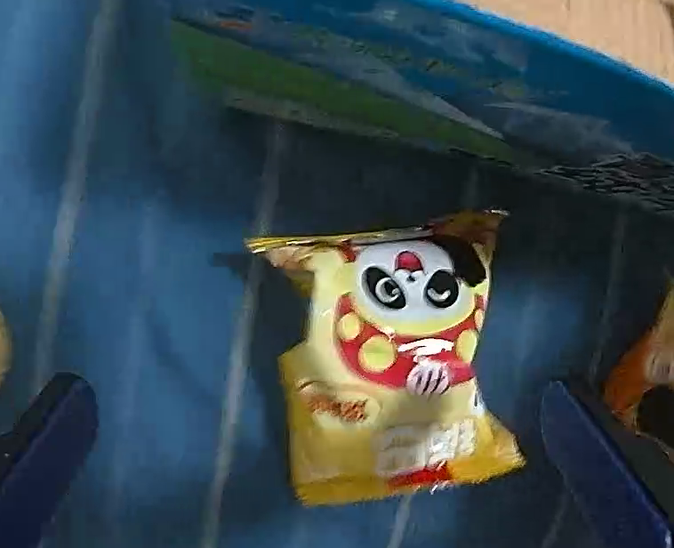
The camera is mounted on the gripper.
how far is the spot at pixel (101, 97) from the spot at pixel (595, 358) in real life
around 20.5 centimetres

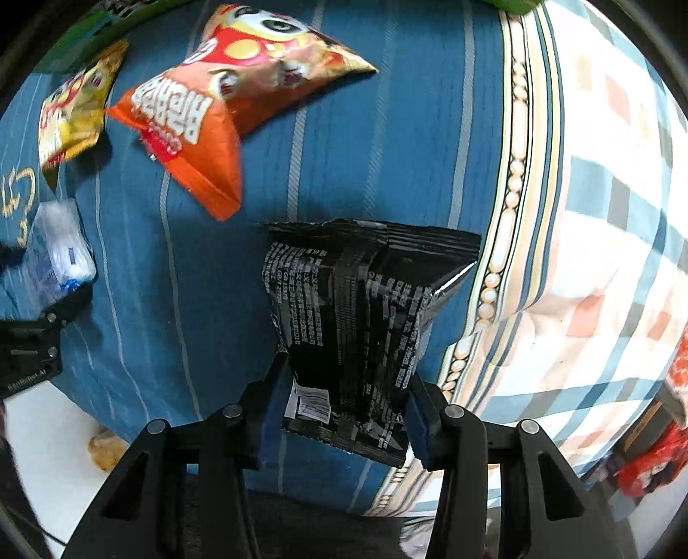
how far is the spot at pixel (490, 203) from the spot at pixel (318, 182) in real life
around 8.3 centimetres

